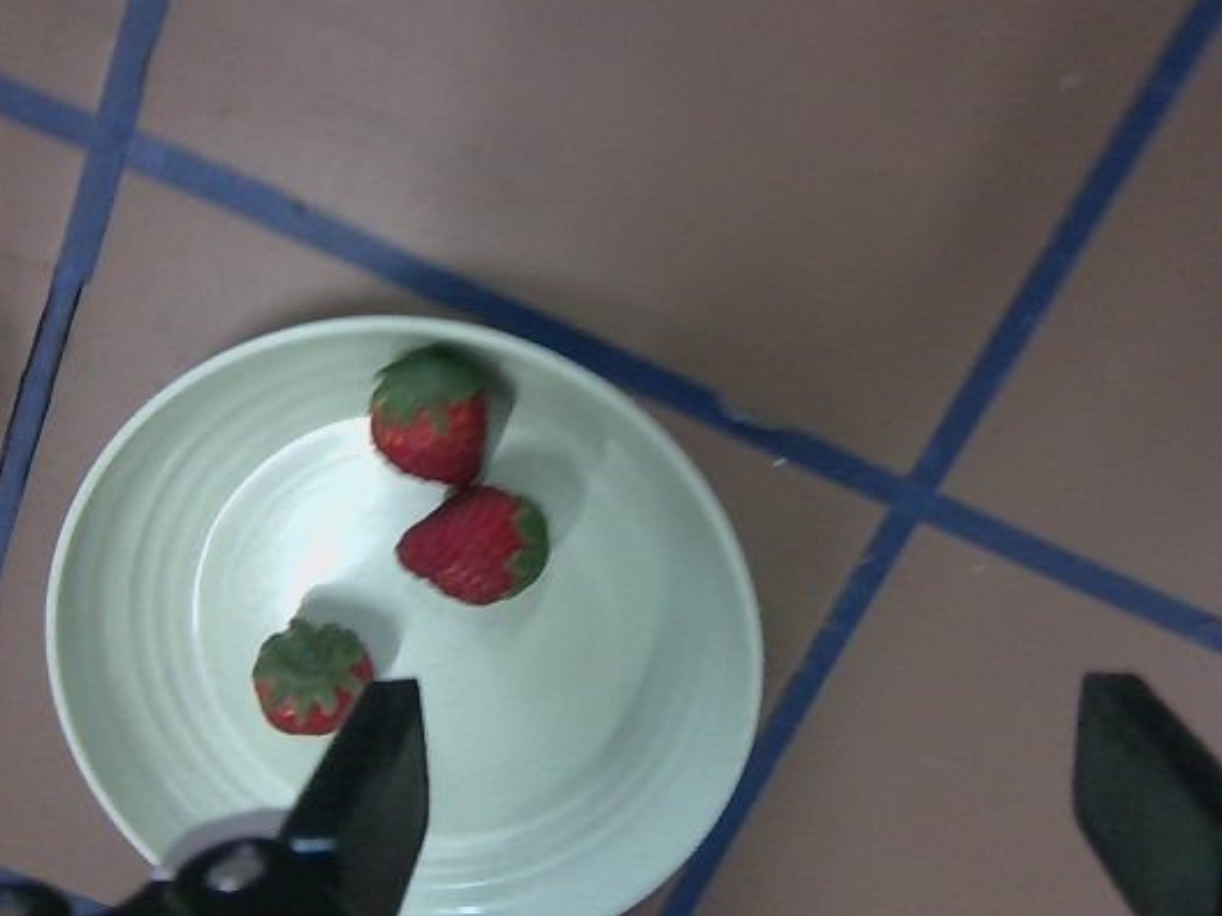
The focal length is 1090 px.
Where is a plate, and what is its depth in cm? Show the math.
Position in the image: (592, 701)
Edges: (74, 503), (748, 752)
Size in the image = sqrt((748 - 74)**2 + (752 - 503)**2) = 719 px
Physical size ~ 19.3 cm
Distance = focal length * physical size / size in the image = 1090 * 19.3 / 719 = 29.3 cm
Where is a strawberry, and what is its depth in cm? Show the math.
Position in the image: (483, 546)
Edges: (435, 583), (535, 504)
Size in the image = sqrt((535 - 435)**2 + (583 - 504)**2) = 127 px
Physical size ~ 3.3 cm
Distance = focal length * physical size / size in the image = 1090 * 3.3 / 127 = 28.3 cm
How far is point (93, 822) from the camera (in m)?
0.346
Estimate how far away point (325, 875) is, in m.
0.108
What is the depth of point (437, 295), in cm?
29.2
